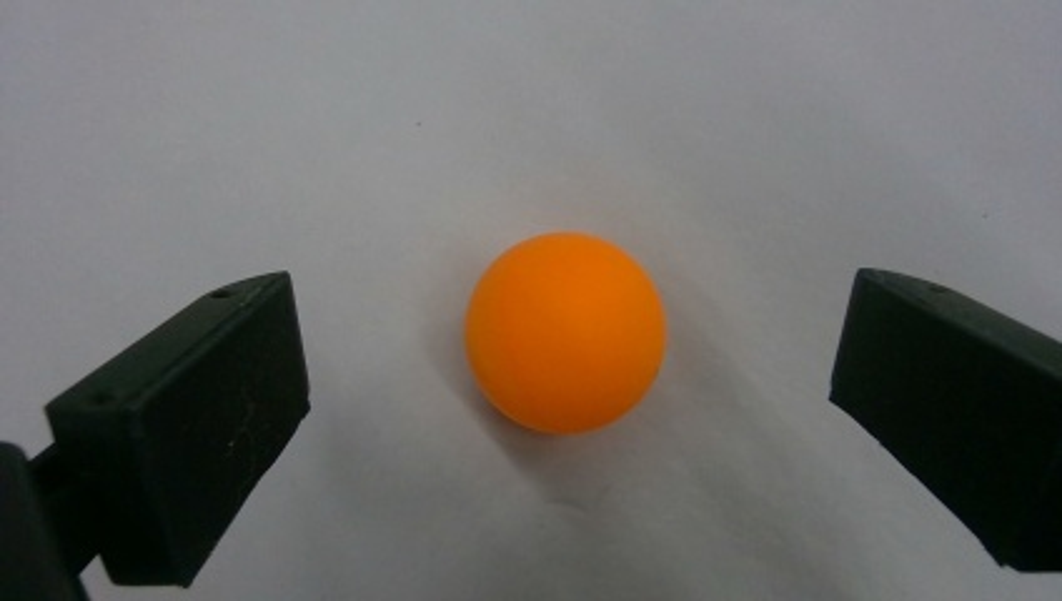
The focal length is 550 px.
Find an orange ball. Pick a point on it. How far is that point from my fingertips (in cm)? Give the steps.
Where the fingertips would meet: at (573, 331), depth ≈ 11.2 cm
Orange ball: at (564, 331), depth ≈ 9.7 cm
Ahead = object depth − fingertip depth = 9.7 − 11.2 = -1.5 cm
Right of the fingertips ≈ -0.3 cm
Down from the fingertips ≈ -0.1 cm
Straight-line distance = √(ahead² + right² + down²) = √((-1.5)² + (-0.3)² + (-0.1)²) = 1.5 cm
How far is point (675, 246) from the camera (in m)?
0.137
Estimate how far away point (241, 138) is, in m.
0.143
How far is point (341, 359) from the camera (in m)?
0.130
